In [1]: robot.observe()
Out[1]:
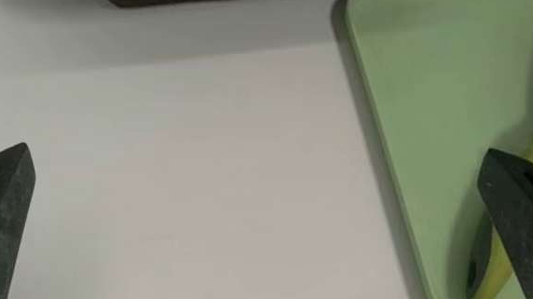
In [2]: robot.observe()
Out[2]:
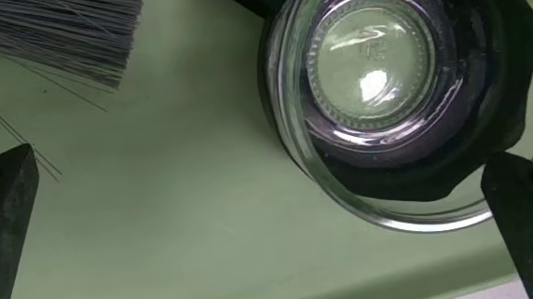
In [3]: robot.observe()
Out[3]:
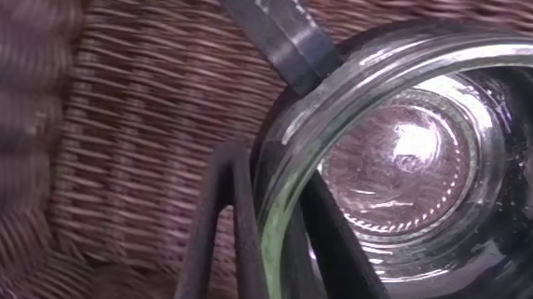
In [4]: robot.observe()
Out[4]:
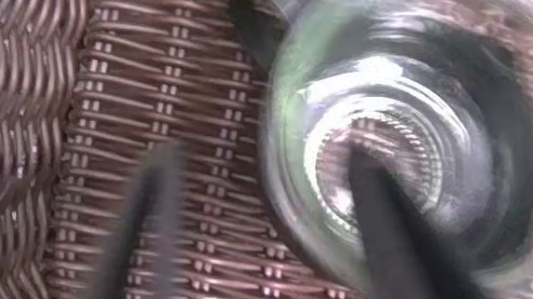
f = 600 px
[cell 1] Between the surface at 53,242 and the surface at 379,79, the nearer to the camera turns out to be the surface at 53,242.
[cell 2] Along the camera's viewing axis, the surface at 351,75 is 191 millimeters out.
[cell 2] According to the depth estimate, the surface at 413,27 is 191 millimeters from the camera.
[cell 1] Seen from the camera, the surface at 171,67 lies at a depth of 419 millimeters.
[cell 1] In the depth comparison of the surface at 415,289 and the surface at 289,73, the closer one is the surface at 415,289.
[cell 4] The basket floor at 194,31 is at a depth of 185 millimeters.
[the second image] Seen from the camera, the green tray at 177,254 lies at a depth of 192 millimeters.
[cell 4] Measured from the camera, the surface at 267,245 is 187 millimeters away.
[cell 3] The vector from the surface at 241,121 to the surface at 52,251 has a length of 90 millimeters.
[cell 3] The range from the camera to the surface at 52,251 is 217 millimeters.
